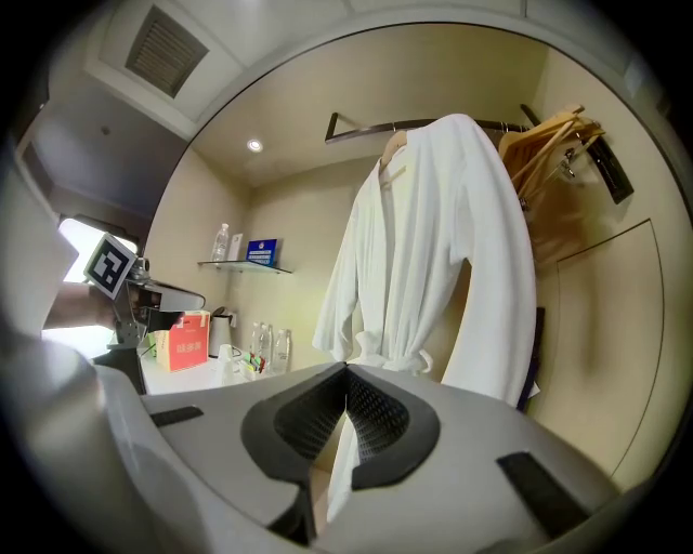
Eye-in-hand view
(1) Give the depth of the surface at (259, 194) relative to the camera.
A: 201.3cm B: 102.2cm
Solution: B
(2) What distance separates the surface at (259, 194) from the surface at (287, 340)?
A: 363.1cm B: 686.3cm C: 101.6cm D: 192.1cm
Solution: C
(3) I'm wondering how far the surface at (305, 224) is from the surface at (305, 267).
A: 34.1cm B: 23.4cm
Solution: B
